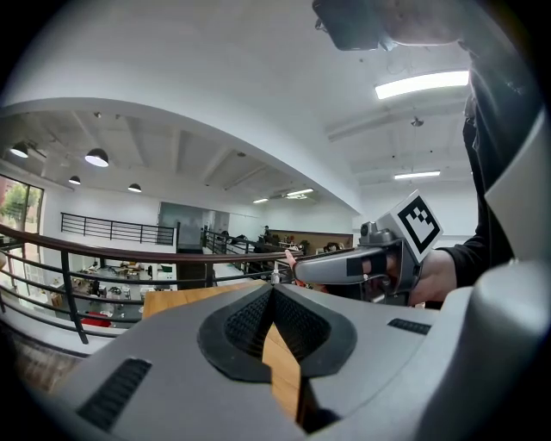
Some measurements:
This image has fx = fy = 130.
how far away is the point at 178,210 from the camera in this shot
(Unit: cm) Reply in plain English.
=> Maybe 526 centimeters.
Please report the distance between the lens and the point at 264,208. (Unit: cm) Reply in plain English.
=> Maybe 734 centimeters.
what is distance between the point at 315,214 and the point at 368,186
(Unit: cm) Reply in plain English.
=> I get 235 centimeters.
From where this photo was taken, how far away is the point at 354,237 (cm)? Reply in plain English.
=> It's roughly 420 centimeters from the lens.
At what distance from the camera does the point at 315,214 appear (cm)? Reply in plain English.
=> I'd estimate 538 centimeters.
